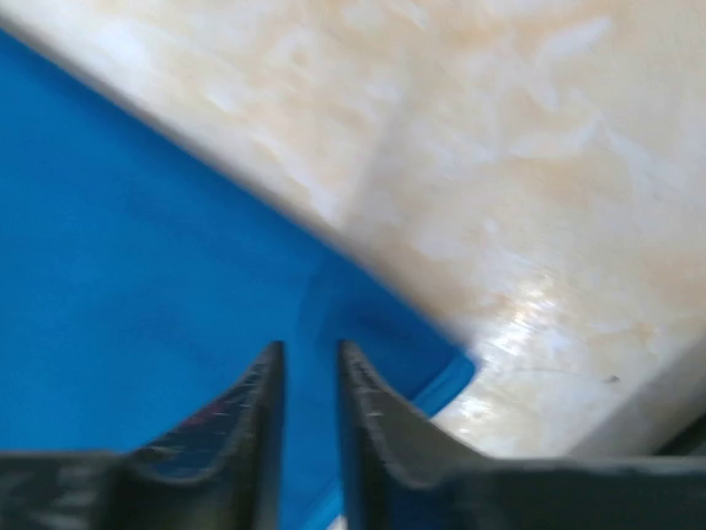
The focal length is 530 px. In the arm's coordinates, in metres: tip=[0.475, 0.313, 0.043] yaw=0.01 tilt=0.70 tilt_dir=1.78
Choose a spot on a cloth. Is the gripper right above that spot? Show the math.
Cloth: pixel (54, 282)
Where the gripper would land: (323, 327)
Offset right in the picture ≈ -0.096 m
Offset up in the picture ≈ 0.010 m
Picture right, in the arm's axes = (cos(yaw), sin(yaw)) = (cos(0.01), sin(0.01)) = (1.000, 0.010)
Picture up, in the arm's axes = (-sin(yaw), cos(yaw)) = (-0.010, 1.000)
Move = offset right × picture right + offset up × picture up = -0.096 × (1.000, 0.010) + 0.010 × (-0.010, 1.000) = (-0.096, 0.009) m
Goal = tip + move = (0.475, 0.313) + (-0.096, 0.009) = (0.379, 0.322) m
Distance to move = √((-0.096)² + 0.009²) = 0.096 m
Lined up (within 0.02 m)? 0.096 ≥ 0.02, so no
